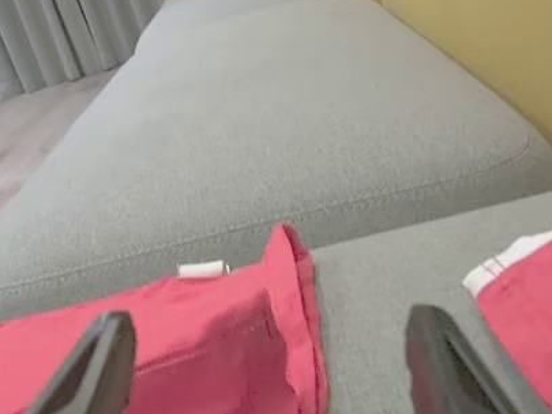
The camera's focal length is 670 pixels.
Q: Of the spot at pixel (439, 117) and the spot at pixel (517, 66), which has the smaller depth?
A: the spot at pixel (439, 117)
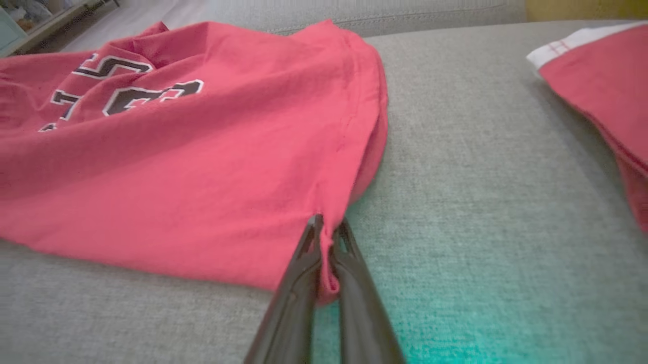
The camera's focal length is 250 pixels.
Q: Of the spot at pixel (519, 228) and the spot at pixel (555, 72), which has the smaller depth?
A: the spot at pixel (519, 228)
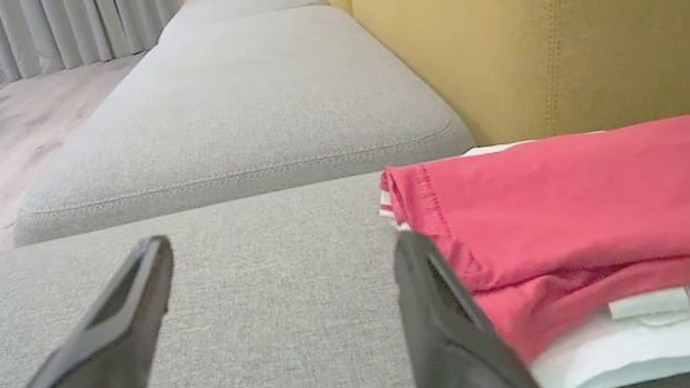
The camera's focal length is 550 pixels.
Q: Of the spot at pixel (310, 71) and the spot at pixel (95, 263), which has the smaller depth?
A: the spot at pixel (95, 263)
